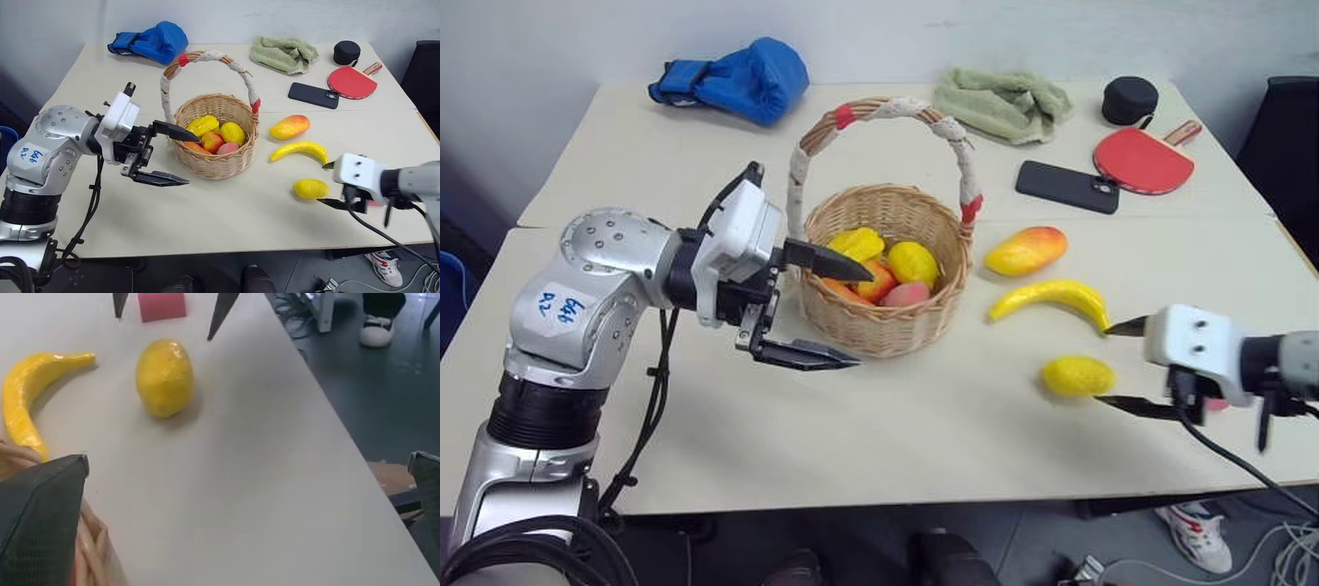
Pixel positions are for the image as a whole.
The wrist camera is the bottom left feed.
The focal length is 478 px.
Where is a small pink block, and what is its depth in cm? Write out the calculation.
Position in the image: (163, 300)
Endpoints: (139, 304), (184, 298)
Size in the image = √((184 - 139)² + (304 - 298)²) = 45 px
True size ≈ 4.6 cm
Depth = focal length × true size / size in the image = 478 × 4.6 / 45 = 48.9 cm
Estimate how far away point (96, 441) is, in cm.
38.9
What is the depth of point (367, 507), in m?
0.314
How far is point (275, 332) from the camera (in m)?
0.476
